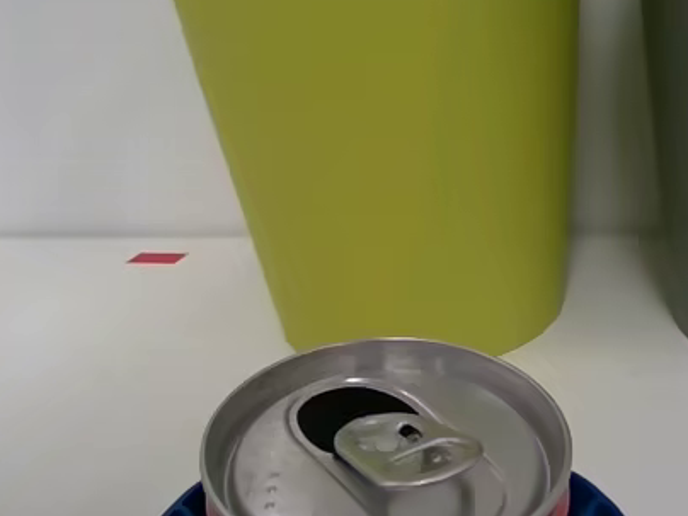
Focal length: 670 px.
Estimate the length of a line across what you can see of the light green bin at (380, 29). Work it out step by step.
Real span ≈ 16.7 cm
Opposite edges: (191, 52), (576, 59)
Span in the image = √((576 - 191)² + (59 - 52)²) = 385 px
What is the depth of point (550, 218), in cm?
31.5
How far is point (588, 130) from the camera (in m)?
0.409
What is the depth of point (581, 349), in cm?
31.0
